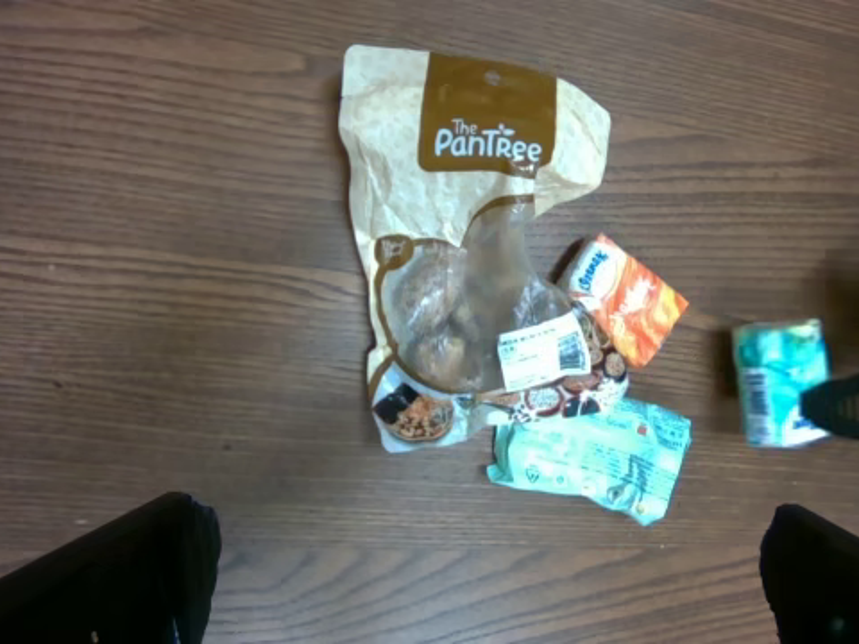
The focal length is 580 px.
**Which way should the wrist shift in the image, right or left, to go from hovering above the light-green packet @ (602,457) to hovering above the teal wrapper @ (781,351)?
A: right B: left**
A: right

**From the camera's own point of view, is the teal wrapper toward its left or right?
A: right B: left**
A: right

